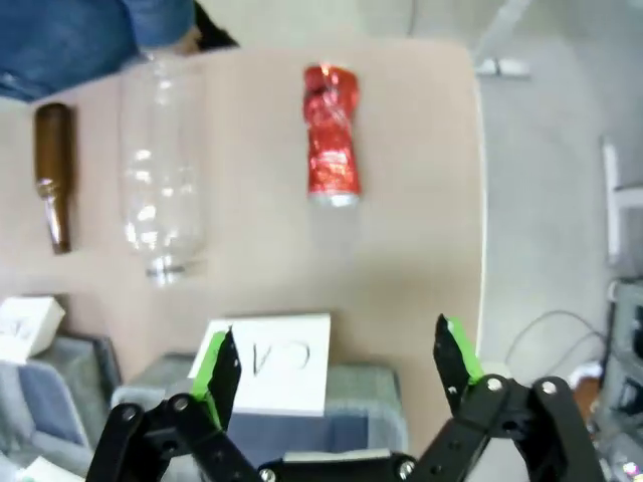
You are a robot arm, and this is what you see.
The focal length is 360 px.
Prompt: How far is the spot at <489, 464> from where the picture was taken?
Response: 121.8 centimetres

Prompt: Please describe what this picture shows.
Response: An open black gripper with green-edged fingers is above a beige table on which a brown bottle, a clear bottle and a crushed red can are lying, with labelled grey containers nearby and a seated person partly visible at the top left.

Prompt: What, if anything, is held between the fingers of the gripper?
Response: Nothing

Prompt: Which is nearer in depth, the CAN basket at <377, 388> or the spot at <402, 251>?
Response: The CAN basket

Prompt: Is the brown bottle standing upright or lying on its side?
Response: Lying on its side

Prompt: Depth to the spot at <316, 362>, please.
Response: 30.5 centimetres

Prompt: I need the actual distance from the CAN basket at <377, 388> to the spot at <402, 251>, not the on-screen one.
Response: 13.7 centimetres

